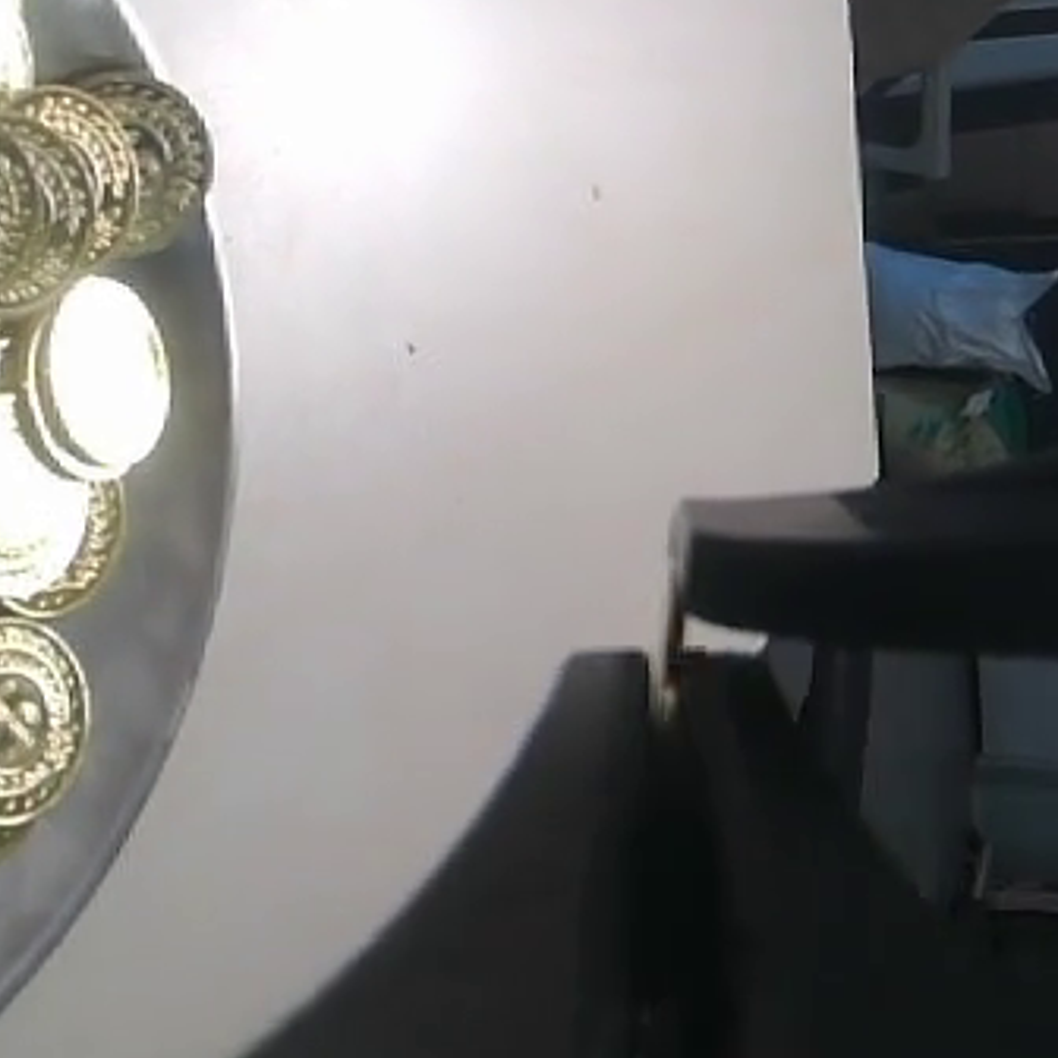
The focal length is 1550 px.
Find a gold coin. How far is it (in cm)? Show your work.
Pixel: (7, 694)
Opposite edges: (6, 621), (6, 826)
Size in pixels = 826 − 621 = 205 px
Physical size ≈ 3.5 cm
Distance from the camera = focal length × physical size / size in pixels = 1550 × 3.5 / 205 = 26.5 cm
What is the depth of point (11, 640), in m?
0.273
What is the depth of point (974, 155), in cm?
358.9
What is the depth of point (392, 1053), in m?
0.066
